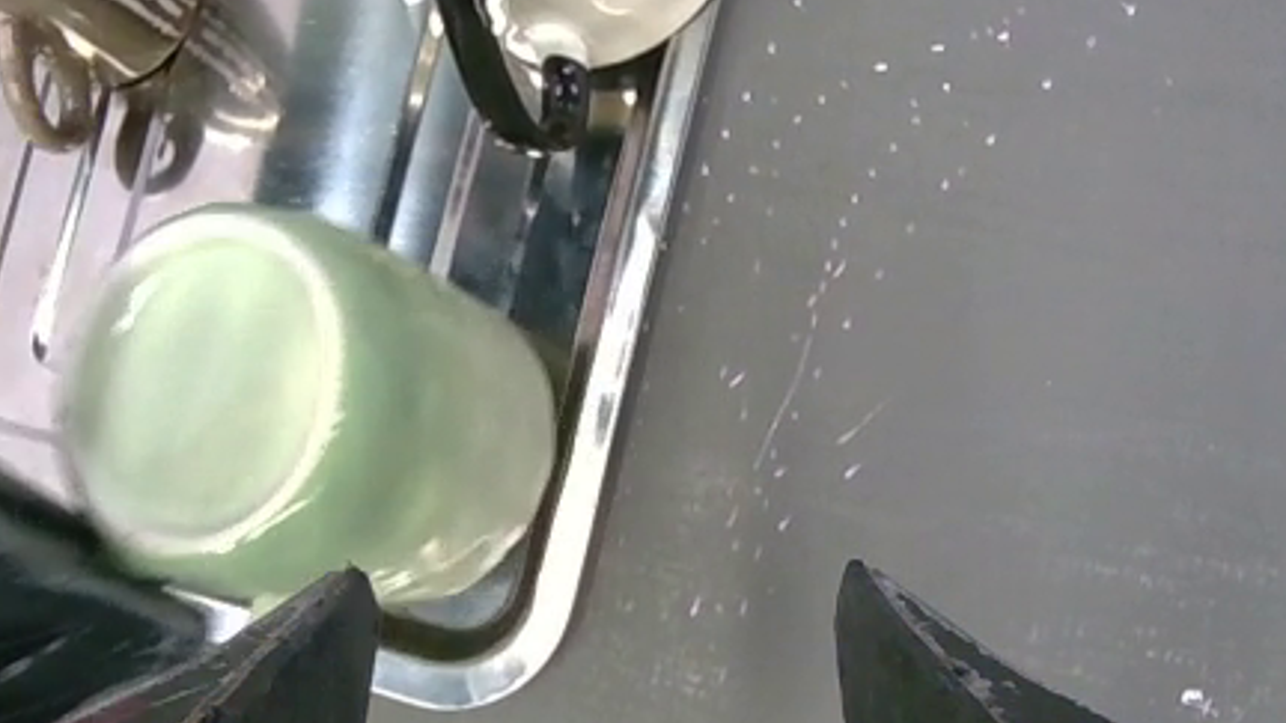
[request] Moving the pale green ceramic mug which way, left or right, would make it less off-centre in the picture?
[reply] right
[request] Which side of centre would the pale green ceramic mug appear on in a copy of this photo wrongly mirrored left-to-right once, right or left?
[reply] right
